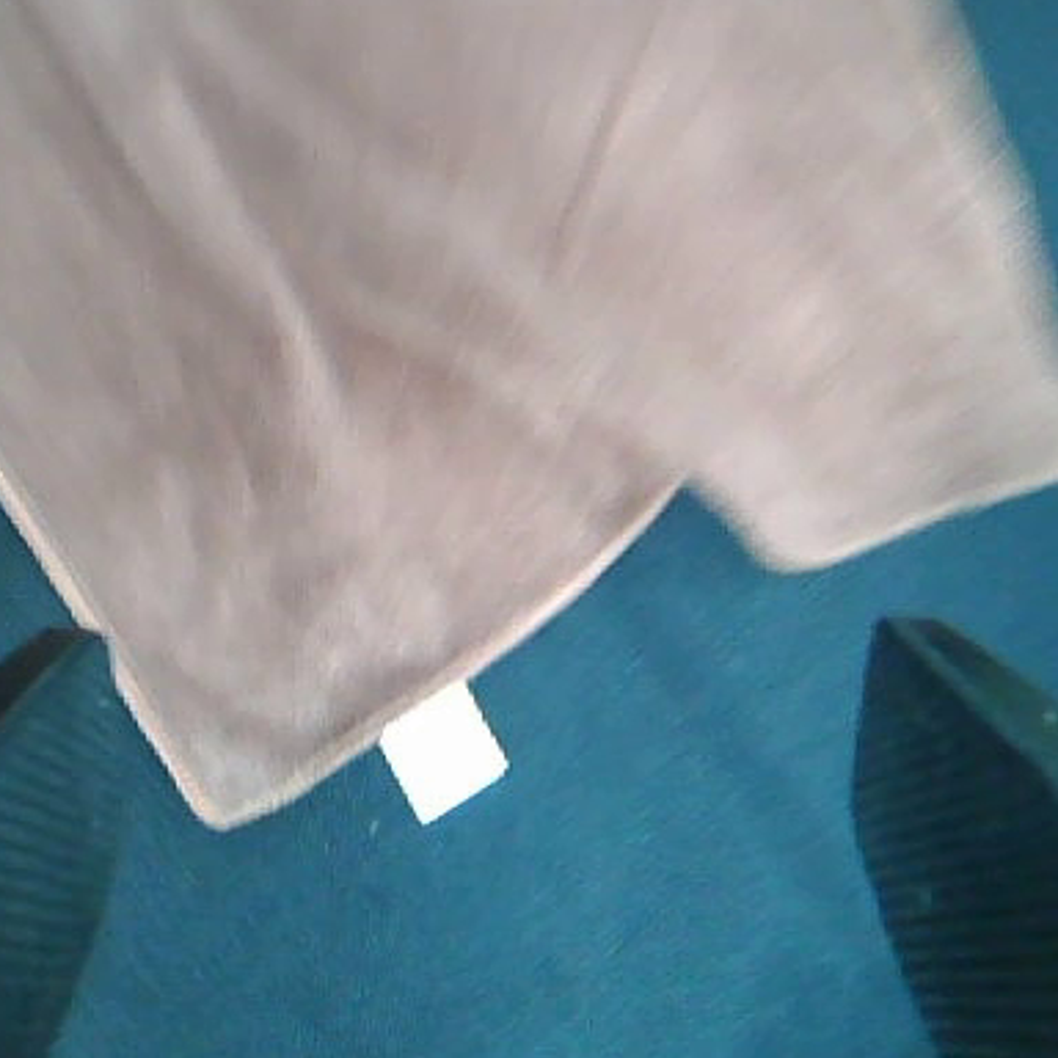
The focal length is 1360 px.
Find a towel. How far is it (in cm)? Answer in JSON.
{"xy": [381, 230], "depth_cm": 41.7}
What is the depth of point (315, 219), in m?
0.414
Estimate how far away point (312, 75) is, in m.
0.417
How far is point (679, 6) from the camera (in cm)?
44.0
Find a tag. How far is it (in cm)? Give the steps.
Pixel: (444, 753)
Opposite edges: (395, 778), (490, 727)
Apparent span = √((490 - 395)² + (778 - 727)²) = 108 px
Real span ≈ 3.2 cm
Depth = focal length × real span / apparent span = 1360 × 3.2 / 108 = 40.3 cm
